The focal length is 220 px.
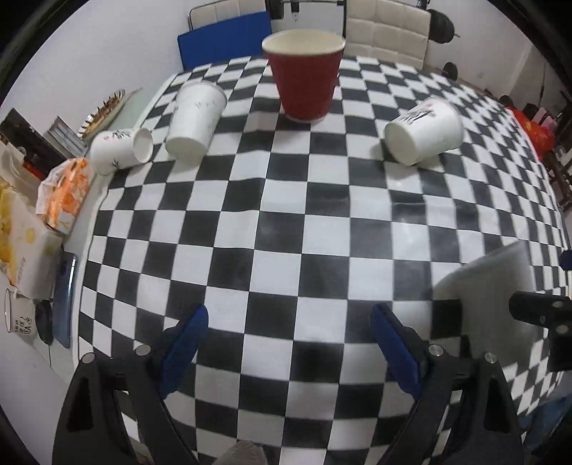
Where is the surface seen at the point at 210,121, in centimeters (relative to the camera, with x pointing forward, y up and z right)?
(22.1, 14.4, -9.1)

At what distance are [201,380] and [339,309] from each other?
145mm

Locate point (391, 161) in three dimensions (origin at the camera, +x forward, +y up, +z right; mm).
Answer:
(221, 94, 119)

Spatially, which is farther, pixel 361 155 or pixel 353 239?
pixel 361 155

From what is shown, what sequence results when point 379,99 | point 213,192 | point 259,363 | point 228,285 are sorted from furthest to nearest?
point 379,99
point 213,192
point 228,285
point 259,363

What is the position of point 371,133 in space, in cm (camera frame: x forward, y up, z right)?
(23.6, 13.6, 10.4)

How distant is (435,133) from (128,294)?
1.244 feet

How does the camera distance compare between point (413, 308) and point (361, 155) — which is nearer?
point (413, 308)

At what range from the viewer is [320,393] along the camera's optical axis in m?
0.157

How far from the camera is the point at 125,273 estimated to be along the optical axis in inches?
8.11

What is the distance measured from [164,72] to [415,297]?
1083 millimetres

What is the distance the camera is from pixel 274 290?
0.189 metres

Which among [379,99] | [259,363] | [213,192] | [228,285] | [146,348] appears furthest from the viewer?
[379,99]

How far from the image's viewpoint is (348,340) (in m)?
0.170

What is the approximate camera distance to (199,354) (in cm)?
17.5

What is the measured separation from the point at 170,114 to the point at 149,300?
11.81 inches

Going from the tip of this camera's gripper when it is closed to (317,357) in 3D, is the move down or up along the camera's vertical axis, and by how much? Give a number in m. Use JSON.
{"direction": "down", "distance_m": 0.062}

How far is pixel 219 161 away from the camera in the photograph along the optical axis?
0.239 meters

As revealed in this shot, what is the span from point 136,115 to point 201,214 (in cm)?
32.8

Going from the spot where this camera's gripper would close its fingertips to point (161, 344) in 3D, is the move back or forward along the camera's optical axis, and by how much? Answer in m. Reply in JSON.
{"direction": "back", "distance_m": 0.056}

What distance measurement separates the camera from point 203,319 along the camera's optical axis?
0.107 meters

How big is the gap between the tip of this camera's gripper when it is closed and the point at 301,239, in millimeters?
81

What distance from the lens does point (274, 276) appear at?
0.193 meters

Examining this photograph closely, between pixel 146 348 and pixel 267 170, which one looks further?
pixel 267 170

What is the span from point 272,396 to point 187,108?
311 millimetres

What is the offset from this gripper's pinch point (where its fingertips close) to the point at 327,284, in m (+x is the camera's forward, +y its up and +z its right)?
(0.056, -0.001, 0.035)

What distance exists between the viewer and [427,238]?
0.191m
